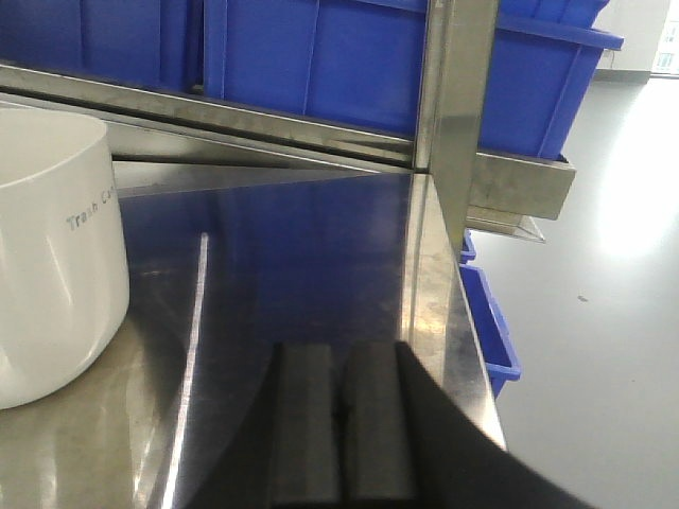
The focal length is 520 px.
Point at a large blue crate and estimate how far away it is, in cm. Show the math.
Location: (543, 64)
Endpoints: (539, 157), (561, 24)
Apparent size = √((561 - 539)² + (157 - 24)²) = 135 px
Real size ≈ 15.9 cm
Depth = focal length × real size / apparent size = 520 × 15.9 / 135 = 61.2 cm
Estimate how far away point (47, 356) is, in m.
0.26
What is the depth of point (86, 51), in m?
0.68
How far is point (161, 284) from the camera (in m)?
0.37
